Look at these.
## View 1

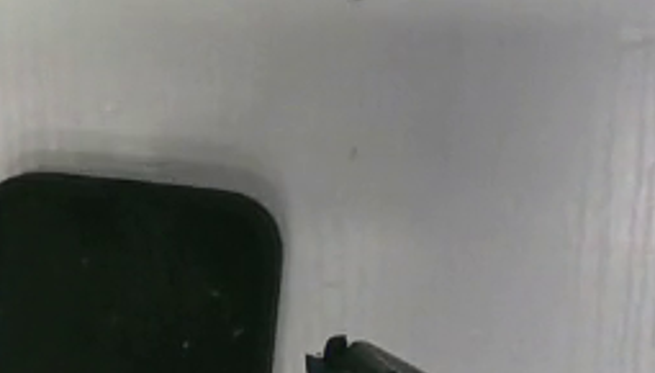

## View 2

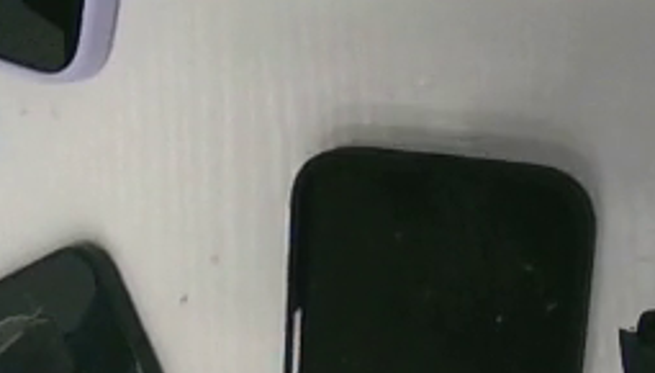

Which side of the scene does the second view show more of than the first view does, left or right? left
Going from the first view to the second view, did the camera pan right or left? left
